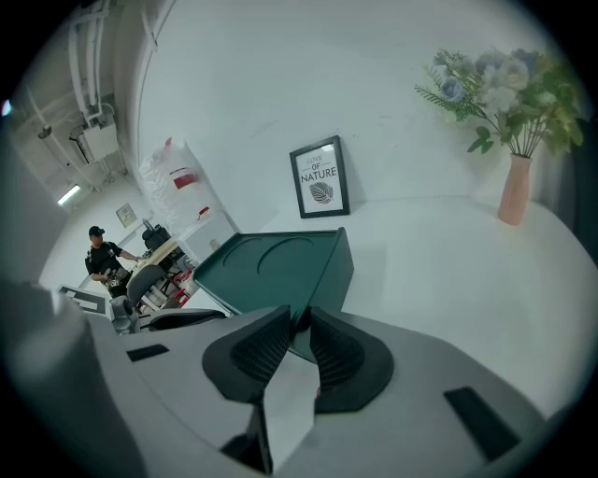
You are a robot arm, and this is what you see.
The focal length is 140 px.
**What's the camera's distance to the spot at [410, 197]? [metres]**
Around 0.306 m

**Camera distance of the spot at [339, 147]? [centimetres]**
Around 30.8 cm

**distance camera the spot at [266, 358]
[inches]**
Around 2.9 in

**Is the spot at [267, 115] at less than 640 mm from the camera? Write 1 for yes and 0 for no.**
1

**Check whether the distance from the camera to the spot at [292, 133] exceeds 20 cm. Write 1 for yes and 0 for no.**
1

